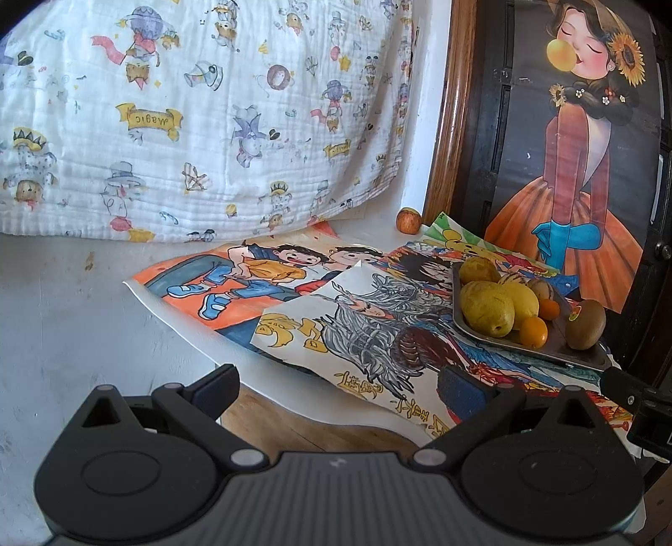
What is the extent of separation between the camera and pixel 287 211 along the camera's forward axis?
432 millimetres

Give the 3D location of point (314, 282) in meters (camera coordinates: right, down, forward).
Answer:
(-0.027, -0.011, 0.363)

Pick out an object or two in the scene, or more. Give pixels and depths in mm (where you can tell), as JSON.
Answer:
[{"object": "lone apple", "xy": [408, 221], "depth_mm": 738}, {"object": "grey metal tray", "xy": [588, 357]}, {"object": "brown kiwi", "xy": [584, 324], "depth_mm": 272}, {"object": "yellow-green pear", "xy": [486, 308], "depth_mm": 281}, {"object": "patterned cloth", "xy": [189, 117], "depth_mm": 252}]

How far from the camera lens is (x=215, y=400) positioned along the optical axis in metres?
0.109

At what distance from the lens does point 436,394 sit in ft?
0.618

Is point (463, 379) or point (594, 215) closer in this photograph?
point (463, 379)

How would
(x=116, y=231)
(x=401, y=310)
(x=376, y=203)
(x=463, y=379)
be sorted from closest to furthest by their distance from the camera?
(x=463, y=379) < (x=116, y=231) < (x=401, y=310) < (x=376, y=203)

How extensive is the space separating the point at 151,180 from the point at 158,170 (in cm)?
1.2

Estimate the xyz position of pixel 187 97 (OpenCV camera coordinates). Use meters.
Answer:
(-0.149, -0.192, 0.239)

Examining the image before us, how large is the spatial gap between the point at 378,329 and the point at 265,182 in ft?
0.766

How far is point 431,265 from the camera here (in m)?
0.521

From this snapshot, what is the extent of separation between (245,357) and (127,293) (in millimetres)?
185

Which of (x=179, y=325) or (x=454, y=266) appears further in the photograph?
(x=454, y=266)

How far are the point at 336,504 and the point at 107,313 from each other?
331mm

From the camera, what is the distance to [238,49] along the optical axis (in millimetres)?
254

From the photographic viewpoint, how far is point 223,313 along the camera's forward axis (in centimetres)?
25.0

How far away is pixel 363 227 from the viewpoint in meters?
0.702

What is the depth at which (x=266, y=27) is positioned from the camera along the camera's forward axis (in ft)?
0.868
